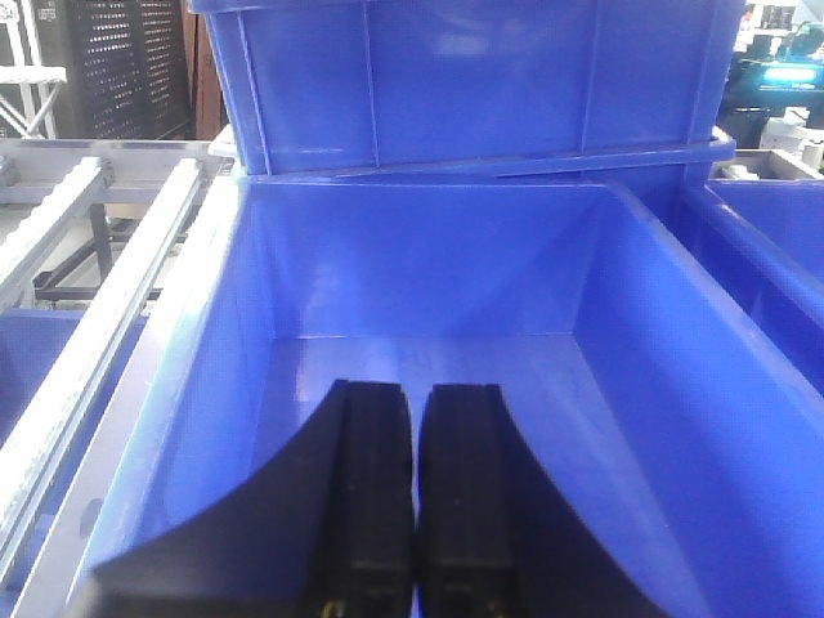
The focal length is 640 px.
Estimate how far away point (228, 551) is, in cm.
6.7
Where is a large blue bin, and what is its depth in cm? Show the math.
Position in the image: (336, 83)
Endpoints: (223, 86), (722, 86)
Apparent size = 722 - 223 = 499 px
Physical size ≈ 43.2 cm
Distance = focal length * physical size / apparent size = 640 * 43.2 / 499 = 55.4 cm
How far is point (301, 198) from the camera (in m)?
0.564
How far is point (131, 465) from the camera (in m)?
0.282
